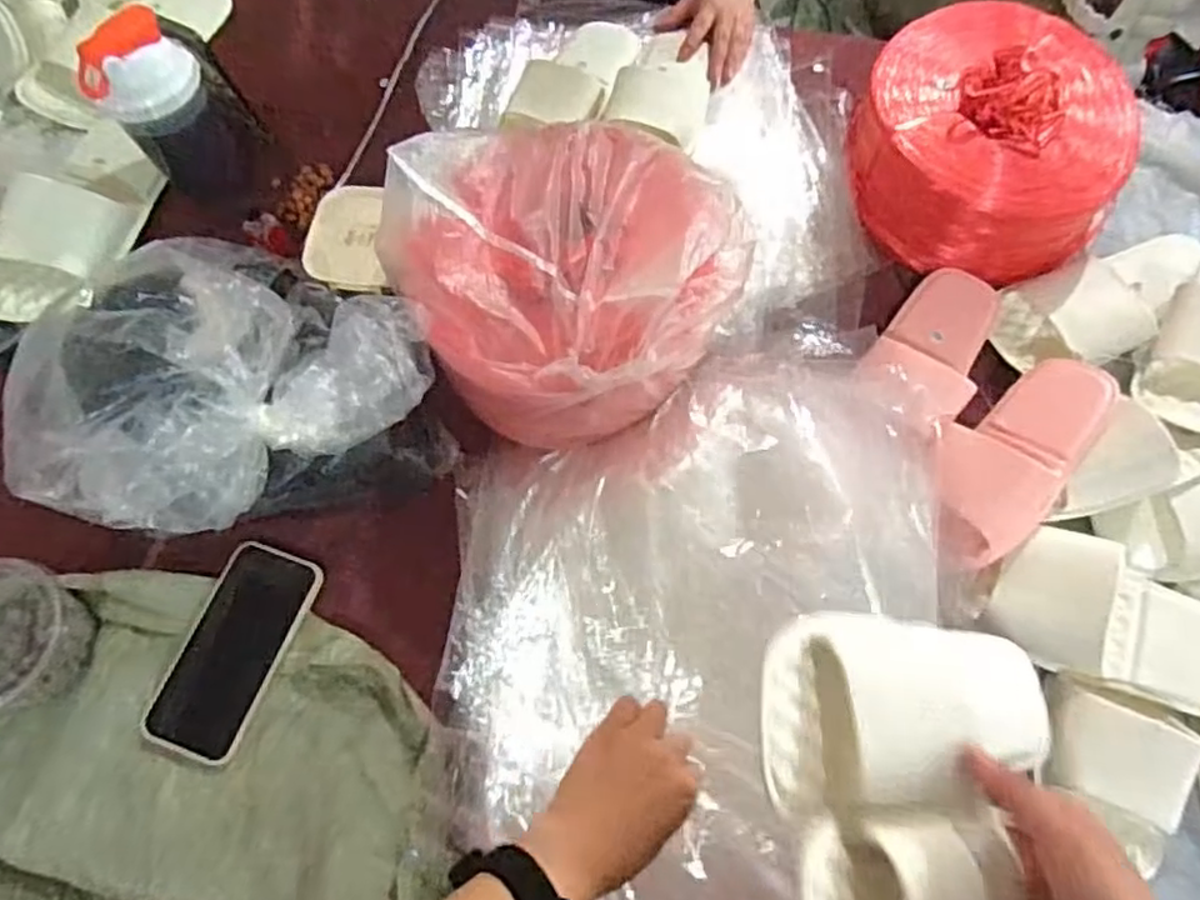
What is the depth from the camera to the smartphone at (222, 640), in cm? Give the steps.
Opposite edges: (286, 551), (178, 756)
Real span across the view ≈ 19.1 cm
Apparent span = √((286 − 178)² + (756 − 551)²) = 232 px
Focal length ≈ 770 px
Distance from the camera = focal length × real span / apparent span = 770 × 19.1 / 232 = 63.4 cm
